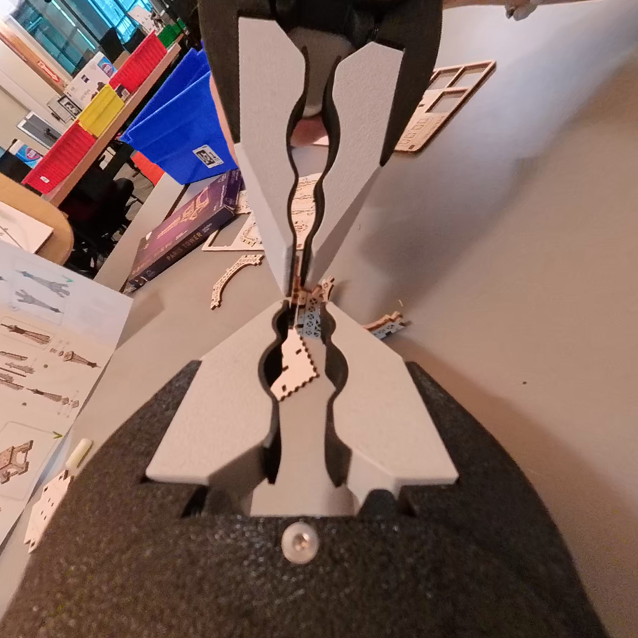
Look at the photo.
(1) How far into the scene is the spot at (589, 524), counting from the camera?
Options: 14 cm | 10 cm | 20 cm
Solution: 10 cm
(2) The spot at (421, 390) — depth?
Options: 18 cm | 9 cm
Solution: 9 cm
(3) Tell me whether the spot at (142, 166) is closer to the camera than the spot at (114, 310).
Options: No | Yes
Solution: No
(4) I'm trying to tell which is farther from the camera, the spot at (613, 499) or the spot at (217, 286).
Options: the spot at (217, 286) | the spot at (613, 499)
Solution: the spot at (217, 286)
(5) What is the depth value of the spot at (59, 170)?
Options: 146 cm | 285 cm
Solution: 146 cm
